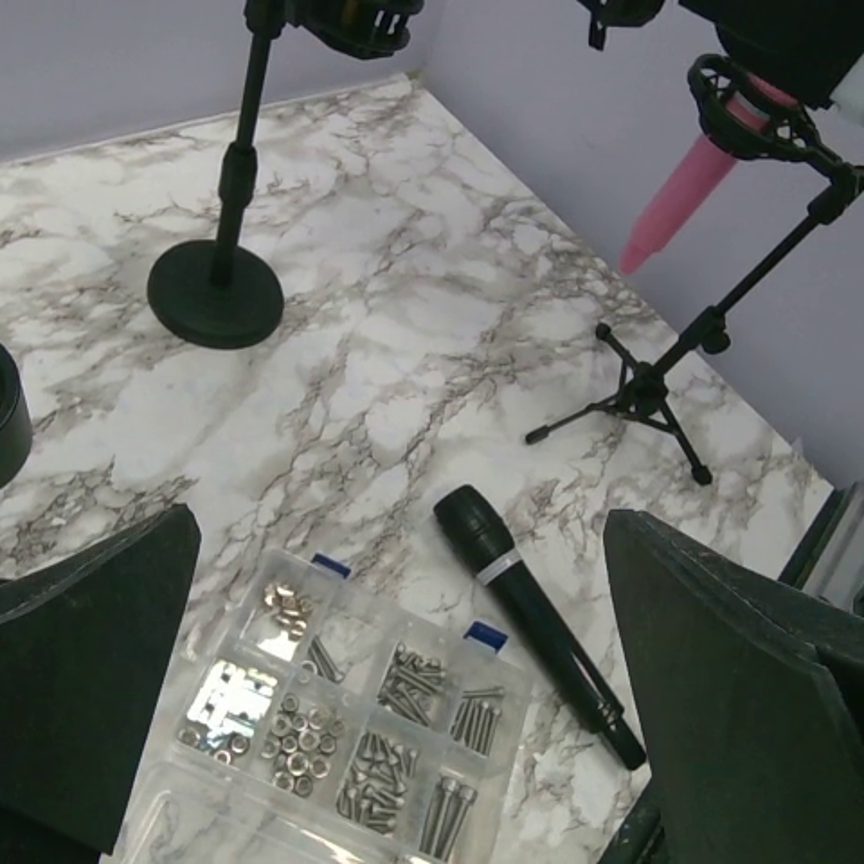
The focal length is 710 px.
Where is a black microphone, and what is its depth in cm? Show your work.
Location: (476, 531)
Opposite edges: (450, 493), (633, 769)
Size in pixels = sqrt((633 - 450)^2 + (769 - 493)^2) = 331 px
Physical size ≈ 23.4 cm
Distance = focal length * physical size / size in pixels = 710 * 23.4 / 331 = 50.2 cm
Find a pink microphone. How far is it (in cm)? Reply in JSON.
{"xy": [704, 166], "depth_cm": 49.8}
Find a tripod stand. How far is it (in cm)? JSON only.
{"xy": [787, 139], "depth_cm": 46.2}
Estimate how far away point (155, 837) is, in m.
0.383
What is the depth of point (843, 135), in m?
0.655
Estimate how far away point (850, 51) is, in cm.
27.2
